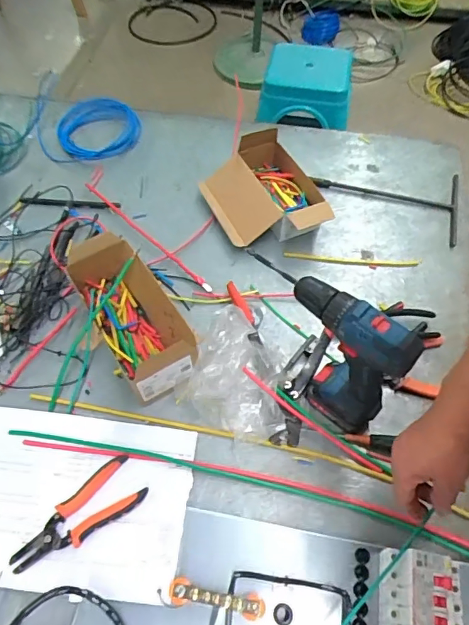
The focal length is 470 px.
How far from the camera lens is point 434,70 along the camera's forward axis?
7.345 feet

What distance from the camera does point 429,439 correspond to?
0.481m

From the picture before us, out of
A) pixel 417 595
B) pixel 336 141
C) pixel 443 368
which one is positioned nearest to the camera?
pixel 417 595

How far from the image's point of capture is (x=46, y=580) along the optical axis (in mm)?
548

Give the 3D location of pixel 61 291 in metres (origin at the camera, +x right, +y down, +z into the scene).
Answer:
(-0.275, -0.034, 0.757)

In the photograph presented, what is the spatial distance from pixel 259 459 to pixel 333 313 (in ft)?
0.765

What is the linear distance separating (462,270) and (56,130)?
853mm

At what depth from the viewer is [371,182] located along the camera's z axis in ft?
3.045

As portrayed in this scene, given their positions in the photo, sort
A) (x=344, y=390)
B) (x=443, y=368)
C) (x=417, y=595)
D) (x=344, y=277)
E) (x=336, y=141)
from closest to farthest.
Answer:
1. (x=417, y=595)
2. (x=344, y=390)
3. (x=443, y=368)
4. (x=344, y=277)
5. (x=336, y=141)

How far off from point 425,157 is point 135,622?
94.1 cm

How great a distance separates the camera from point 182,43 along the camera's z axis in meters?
2.477

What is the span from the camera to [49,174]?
0.912m

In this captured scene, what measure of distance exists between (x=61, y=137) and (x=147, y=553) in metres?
0.822

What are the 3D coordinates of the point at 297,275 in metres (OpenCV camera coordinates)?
(0.109, -0.063, 0.816)

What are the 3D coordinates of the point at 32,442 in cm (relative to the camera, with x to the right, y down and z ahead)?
(-26.8, 17.3, 62.9)

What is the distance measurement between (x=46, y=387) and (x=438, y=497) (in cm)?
52.8

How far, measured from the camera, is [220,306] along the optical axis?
76.1cm

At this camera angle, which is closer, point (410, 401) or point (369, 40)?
point (410, 401)

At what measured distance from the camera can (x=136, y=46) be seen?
240.4cm

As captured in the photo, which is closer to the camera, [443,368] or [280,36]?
[443,368]

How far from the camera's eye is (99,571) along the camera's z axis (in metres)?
0.551

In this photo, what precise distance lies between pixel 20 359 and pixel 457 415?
0.591 m

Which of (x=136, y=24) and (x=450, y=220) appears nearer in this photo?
(x=450, y=220)
